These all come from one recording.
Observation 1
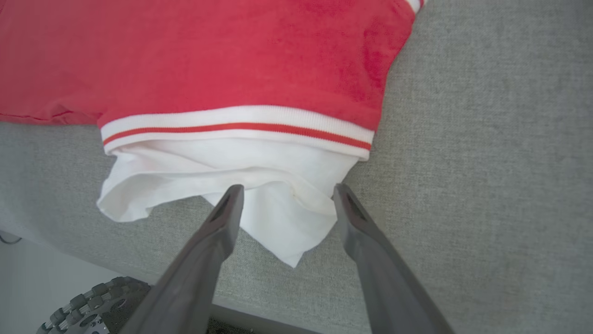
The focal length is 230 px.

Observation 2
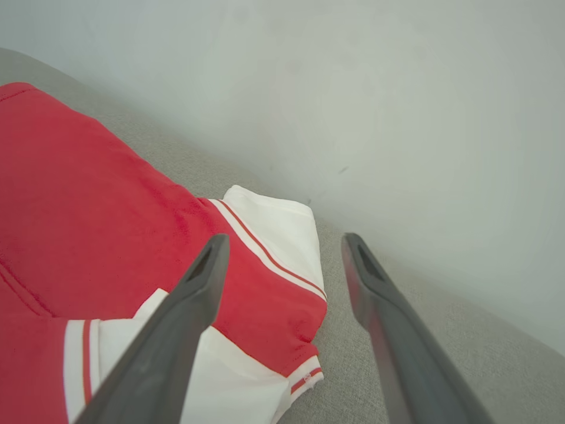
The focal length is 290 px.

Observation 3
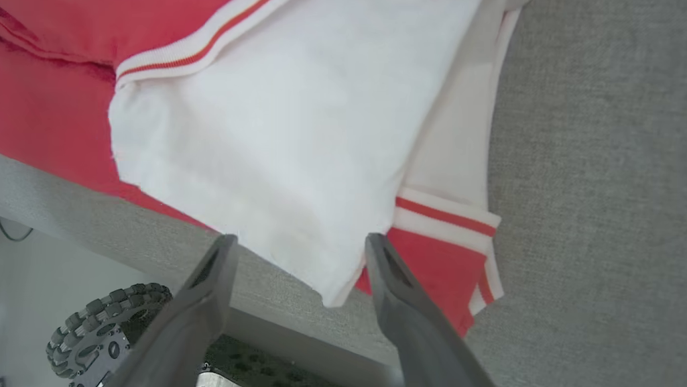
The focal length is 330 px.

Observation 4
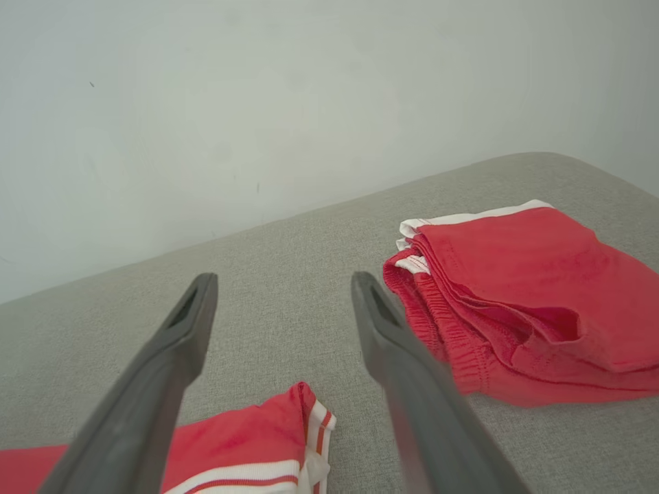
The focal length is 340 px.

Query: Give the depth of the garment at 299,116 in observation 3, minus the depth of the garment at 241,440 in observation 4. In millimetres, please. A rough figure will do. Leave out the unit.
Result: -64
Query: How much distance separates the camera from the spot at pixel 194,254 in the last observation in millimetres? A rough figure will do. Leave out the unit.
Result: 432
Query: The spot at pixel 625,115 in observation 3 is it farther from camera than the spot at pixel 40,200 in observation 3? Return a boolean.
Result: False
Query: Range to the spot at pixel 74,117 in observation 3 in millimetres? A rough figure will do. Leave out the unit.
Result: 189
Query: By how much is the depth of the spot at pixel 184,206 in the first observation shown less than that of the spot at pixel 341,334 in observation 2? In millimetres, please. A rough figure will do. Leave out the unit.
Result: 101
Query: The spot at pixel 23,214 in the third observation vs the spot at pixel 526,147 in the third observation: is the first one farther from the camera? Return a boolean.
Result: True
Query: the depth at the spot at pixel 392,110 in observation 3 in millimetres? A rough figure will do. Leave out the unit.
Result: 115
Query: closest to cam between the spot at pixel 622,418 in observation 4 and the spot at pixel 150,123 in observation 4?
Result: spot at pixel 622,418 in observation 4
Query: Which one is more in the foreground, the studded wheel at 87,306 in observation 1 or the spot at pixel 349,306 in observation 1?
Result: spot at pixel 349,306 in observation 1
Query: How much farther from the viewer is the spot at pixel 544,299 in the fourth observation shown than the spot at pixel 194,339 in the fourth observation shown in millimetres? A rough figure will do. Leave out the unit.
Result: 139
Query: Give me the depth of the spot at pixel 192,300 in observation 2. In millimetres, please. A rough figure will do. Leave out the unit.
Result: 77
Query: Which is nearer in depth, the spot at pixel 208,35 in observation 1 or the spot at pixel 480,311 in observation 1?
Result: spot at pixel 480,311 in observation 1
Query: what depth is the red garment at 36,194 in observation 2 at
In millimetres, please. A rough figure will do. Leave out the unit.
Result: 252
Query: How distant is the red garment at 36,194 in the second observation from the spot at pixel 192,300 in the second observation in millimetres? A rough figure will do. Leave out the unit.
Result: 260
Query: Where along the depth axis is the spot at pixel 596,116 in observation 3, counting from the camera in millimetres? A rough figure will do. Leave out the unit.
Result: 116
